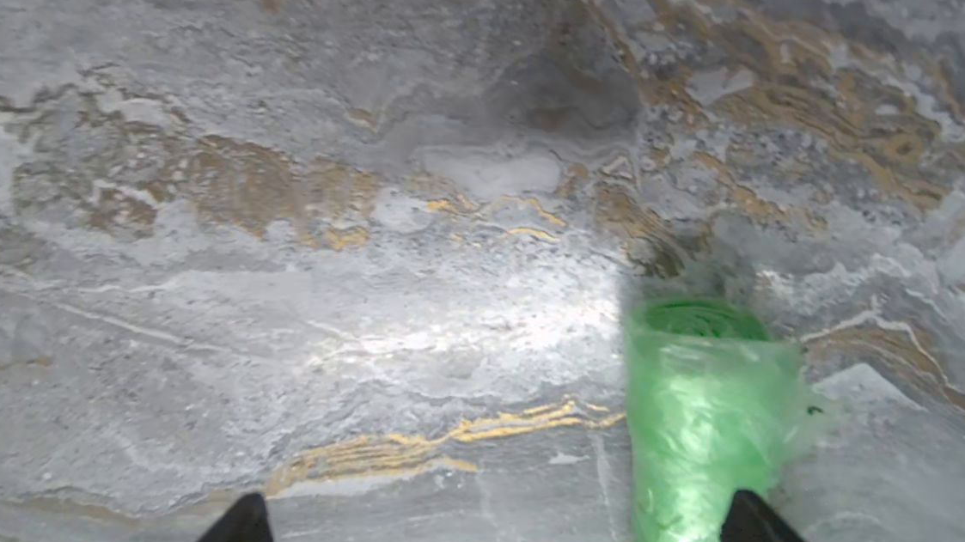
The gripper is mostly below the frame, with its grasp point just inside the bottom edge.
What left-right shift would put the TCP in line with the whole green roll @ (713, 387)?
right: 2 inches

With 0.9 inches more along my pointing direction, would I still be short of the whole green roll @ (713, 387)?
yes

